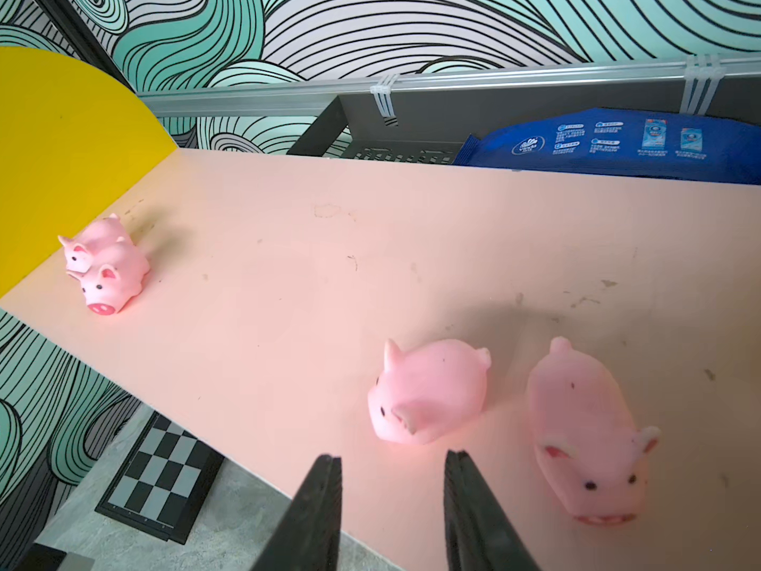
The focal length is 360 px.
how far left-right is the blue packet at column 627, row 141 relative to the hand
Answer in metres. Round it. Looks like 0.18 m right.
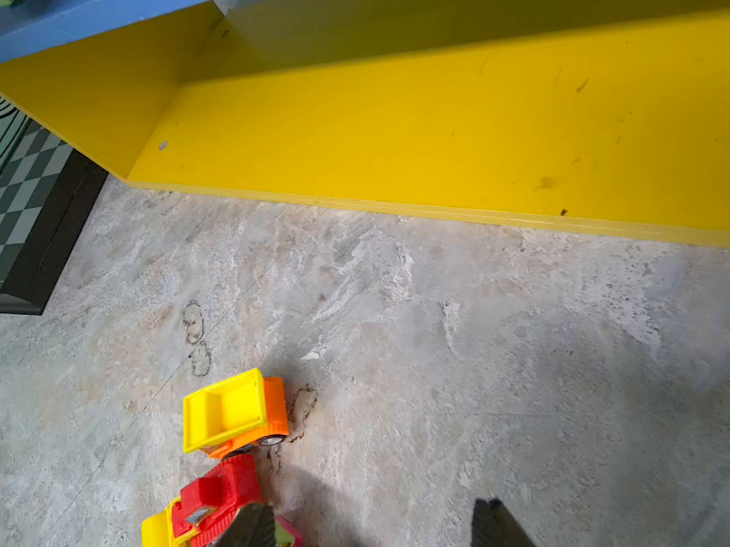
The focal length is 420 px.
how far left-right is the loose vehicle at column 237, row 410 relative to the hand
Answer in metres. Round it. Looks like 0.06 m left.
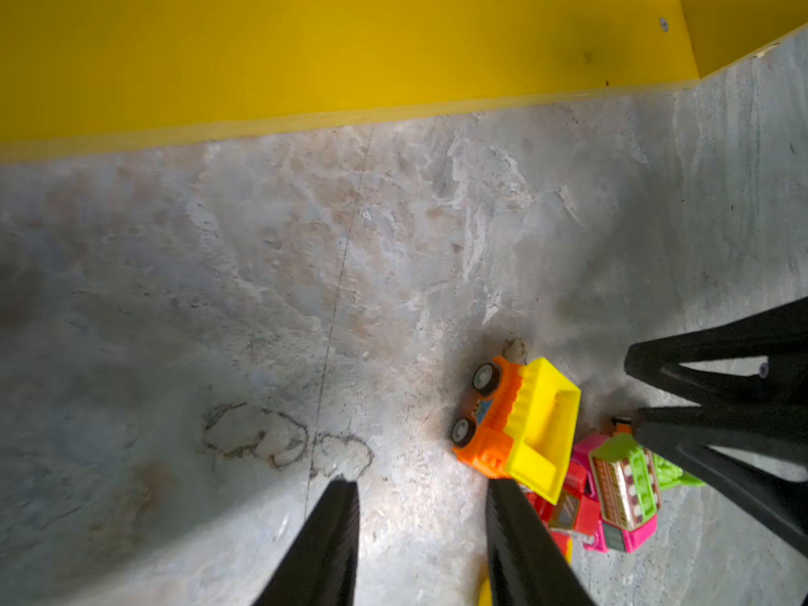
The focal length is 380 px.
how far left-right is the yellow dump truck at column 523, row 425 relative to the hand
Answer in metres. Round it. Looks like 0.04 m right.
